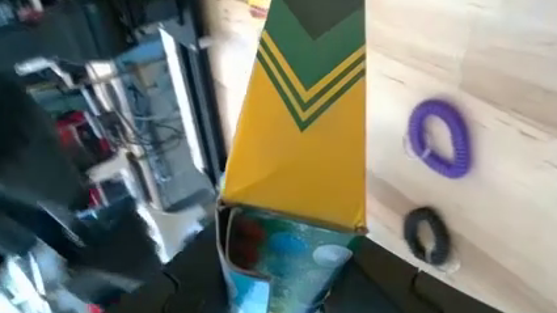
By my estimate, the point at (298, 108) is 0.08m from the camera.
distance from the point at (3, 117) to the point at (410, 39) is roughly 0.24m
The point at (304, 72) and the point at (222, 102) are 0.54m apart.
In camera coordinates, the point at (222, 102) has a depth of 0.62m.
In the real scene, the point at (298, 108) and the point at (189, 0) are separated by 0.50m, point to point.
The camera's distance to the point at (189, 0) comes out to 0.53m.
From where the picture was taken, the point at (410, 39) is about 0.29m away.
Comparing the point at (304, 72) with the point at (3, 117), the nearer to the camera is the point at (304, 72).
